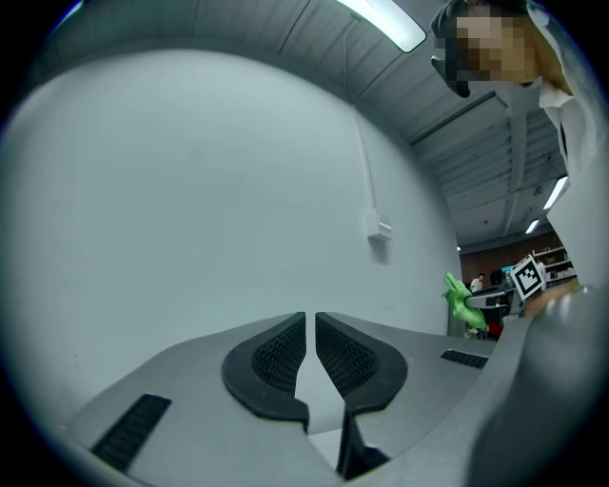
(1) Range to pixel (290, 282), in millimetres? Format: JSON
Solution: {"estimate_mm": 289}
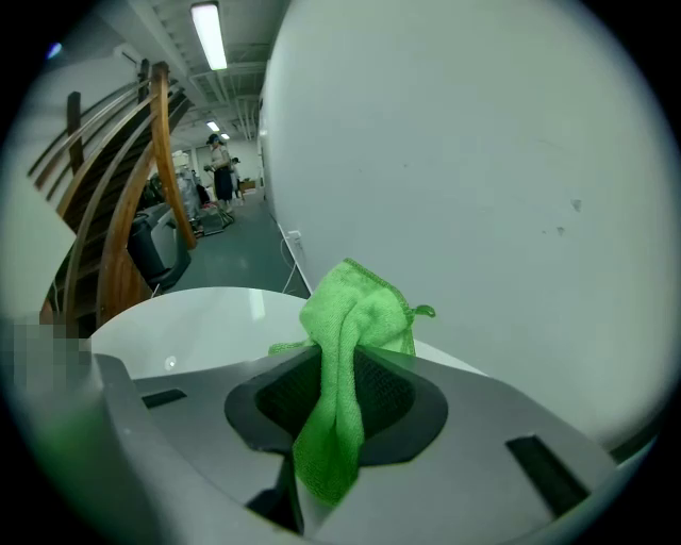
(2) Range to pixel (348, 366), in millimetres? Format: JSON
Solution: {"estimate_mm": 101}
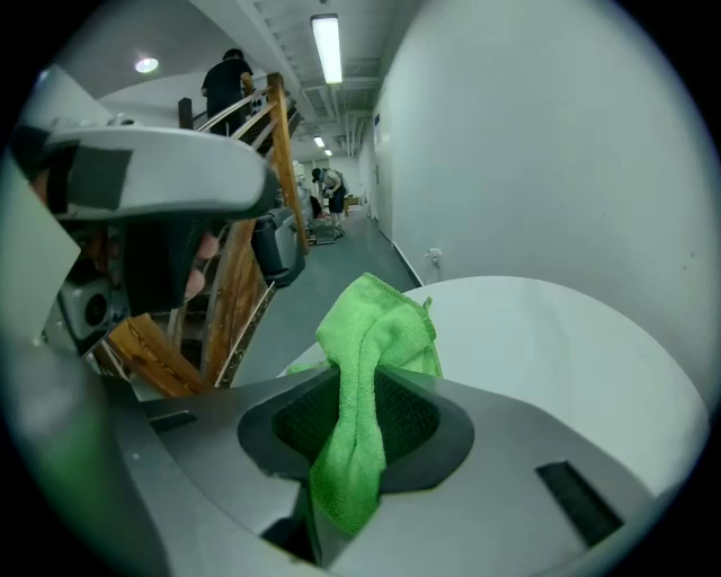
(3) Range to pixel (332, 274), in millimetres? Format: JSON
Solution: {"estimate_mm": 1786}
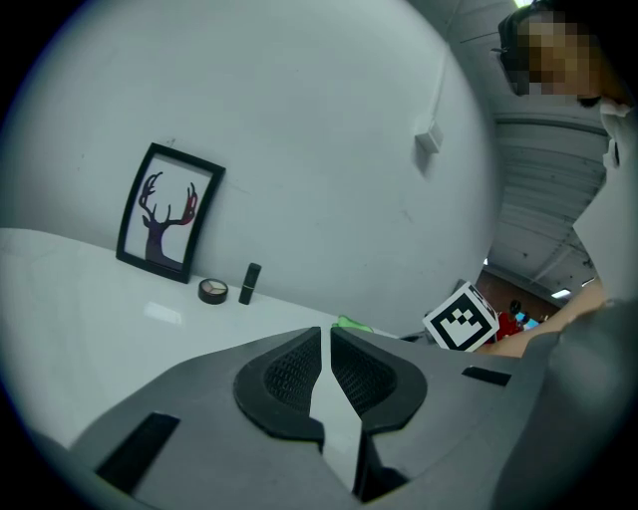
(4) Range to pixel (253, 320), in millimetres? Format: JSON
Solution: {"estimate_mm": 222}
